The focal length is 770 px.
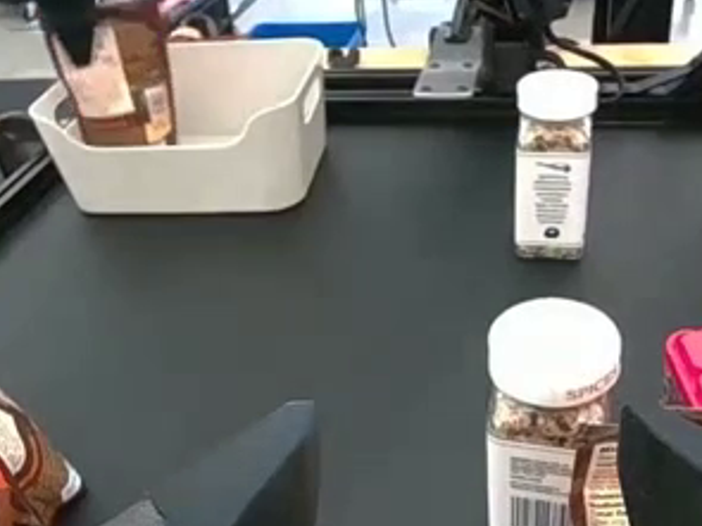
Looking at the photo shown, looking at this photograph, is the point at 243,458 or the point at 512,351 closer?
the point at 243,458

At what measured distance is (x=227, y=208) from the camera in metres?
0.57

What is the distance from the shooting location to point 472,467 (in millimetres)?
352

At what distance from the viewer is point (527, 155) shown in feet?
1.46

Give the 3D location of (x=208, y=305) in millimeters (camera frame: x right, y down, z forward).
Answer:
(-87, 27, 482)

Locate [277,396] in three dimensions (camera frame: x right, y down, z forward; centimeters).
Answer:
(-3.8, 7.1, 40.7)

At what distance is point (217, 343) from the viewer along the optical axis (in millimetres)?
450

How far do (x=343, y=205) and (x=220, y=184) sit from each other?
0.09 m

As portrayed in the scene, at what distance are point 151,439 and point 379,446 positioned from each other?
11.8cm

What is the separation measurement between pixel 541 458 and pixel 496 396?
0.03 meters

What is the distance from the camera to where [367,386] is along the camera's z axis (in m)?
0.41

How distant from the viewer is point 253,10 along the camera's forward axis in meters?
3.73

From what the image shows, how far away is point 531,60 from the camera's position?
2.112 ft

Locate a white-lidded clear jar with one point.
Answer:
(548,431)

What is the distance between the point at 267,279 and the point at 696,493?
1.403 ft

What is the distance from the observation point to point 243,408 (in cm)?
40.3

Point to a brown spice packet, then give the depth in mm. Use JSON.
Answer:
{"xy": [124, 82], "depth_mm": 565}

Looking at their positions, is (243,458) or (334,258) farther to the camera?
(334,258)

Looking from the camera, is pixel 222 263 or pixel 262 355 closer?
pixel 262 355
